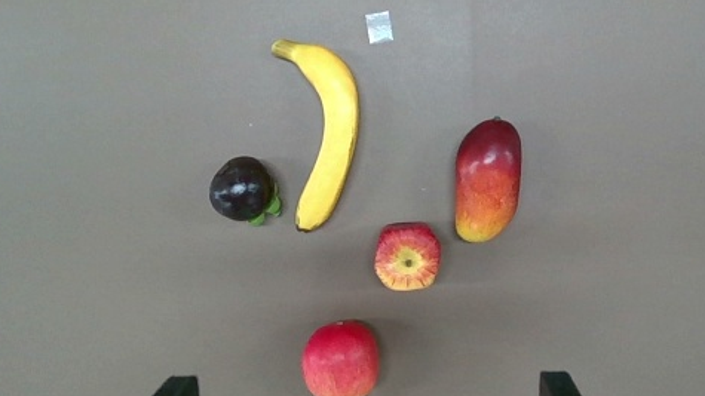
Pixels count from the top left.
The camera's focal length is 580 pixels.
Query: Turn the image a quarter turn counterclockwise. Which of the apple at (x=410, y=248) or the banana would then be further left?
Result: the banana
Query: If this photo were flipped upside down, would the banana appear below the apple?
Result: yes
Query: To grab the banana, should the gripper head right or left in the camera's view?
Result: left
